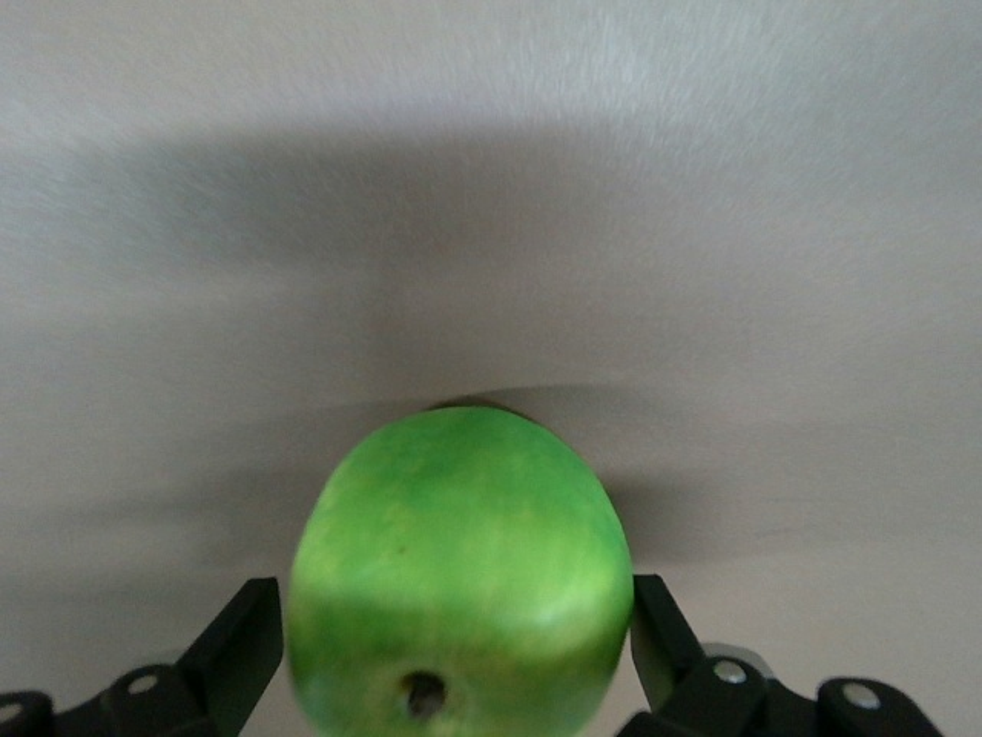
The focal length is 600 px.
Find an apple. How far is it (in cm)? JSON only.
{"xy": [462, 584], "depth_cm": 11.1}
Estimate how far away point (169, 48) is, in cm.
13.3
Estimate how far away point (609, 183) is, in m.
0.141
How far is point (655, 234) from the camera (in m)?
0.145
